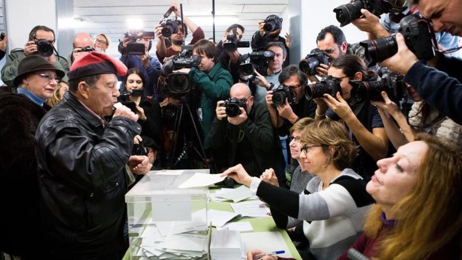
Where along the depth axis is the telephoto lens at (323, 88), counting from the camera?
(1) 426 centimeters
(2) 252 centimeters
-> (2) 252 centimeters
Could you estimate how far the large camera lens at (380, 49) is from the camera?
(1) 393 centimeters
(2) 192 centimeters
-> (2) 192 centimeters
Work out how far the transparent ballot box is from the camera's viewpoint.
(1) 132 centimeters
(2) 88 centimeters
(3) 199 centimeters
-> (3) 199 centimeters
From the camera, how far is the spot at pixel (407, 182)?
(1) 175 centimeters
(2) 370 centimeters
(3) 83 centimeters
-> (1) 175 centimeters
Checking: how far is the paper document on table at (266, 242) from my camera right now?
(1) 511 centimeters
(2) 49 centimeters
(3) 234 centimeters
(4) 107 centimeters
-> (3) 234 centimeters
